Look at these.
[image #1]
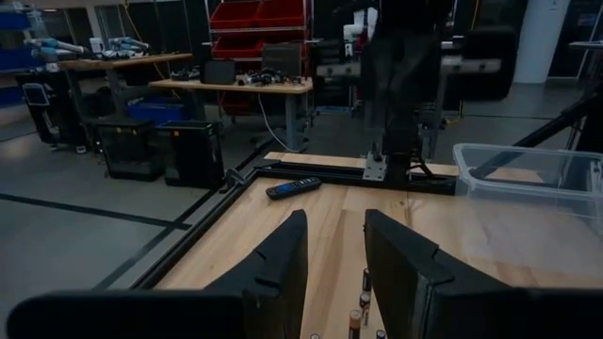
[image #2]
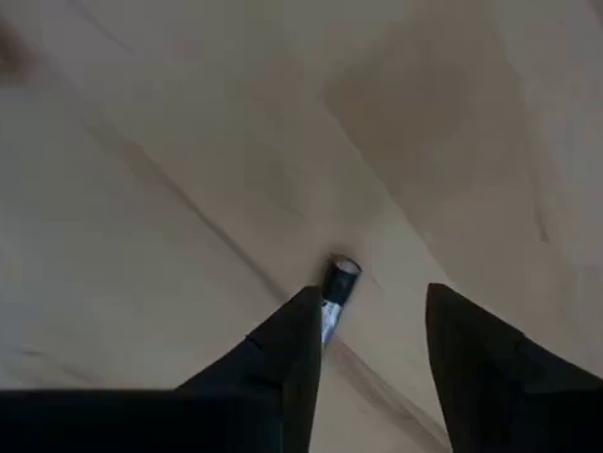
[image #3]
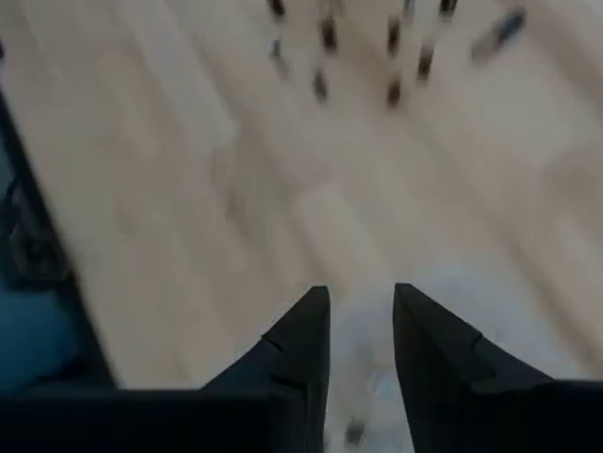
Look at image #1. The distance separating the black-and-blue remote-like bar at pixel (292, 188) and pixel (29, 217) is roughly 2.53 m.
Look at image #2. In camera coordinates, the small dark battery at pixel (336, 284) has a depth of 0.13 m.
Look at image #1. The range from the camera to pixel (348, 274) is 0.49 m.
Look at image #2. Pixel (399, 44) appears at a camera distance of 0.10 m.
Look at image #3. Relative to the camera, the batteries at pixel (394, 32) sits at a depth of 0.35 m.
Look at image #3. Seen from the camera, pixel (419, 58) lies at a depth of 0.35 m.
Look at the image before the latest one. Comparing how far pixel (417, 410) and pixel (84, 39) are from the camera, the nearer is pixel (84, 39).
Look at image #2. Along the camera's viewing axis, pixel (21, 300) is 0.13 m out.
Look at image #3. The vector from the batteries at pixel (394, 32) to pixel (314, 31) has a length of 0.07 m.
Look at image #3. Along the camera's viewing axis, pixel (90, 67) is 0.42 m out.
